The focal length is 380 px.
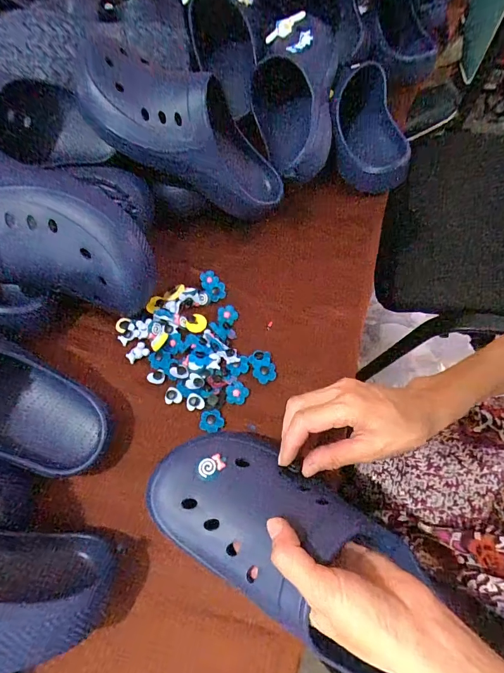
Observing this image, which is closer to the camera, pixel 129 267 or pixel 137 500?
pixel 137 500

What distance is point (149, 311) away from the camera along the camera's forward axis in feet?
1.54

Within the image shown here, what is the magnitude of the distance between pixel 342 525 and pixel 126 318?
13.22 inches

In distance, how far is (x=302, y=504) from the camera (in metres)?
0.29

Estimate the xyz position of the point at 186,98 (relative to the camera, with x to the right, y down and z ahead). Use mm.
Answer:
(-73, -266, 422)

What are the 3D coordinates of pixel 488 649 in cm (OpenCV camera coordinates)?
(14.4, 19.0, 23.0)

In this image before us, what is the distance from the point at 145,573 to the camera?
335mm

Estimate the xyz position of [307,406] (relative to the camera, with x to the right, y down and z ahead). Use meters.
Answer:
(0.046, 0.058, 0.312)

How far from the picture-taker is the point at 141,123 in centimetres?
43.2

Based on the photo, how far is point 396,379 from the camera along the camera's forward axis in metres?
1.13

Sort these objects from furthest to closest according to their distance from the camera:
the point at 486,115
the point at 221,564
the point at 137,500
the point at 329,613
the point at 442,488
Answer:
the point at 486,115 → the point at 442,488 → the point at 137,500 → the point at 221,564 → the point at 329,613

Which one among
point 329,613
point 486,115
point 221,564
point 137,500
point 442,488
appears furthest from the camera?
point 486,115

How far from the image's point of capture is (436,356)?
43.95 inches

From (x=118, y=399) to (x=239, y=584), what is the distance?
0.24 meters

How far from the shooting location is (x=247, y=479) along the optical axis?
0.30 metres

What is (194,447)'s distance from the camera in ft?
1.07

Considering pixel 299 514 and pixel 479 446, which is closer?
pixel 299 514

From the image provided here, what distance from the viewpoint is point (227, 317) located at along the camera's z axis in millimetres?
460

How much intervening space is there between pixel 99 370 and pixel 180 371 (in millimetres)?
105

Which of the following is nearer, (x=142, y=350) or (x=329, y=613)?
(x=329, y=613)

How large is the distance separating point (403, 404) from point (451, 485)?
177 millimetres

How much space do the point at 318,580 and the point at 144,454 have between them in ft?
0.74

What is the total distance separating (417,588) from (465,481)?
210 millimetres
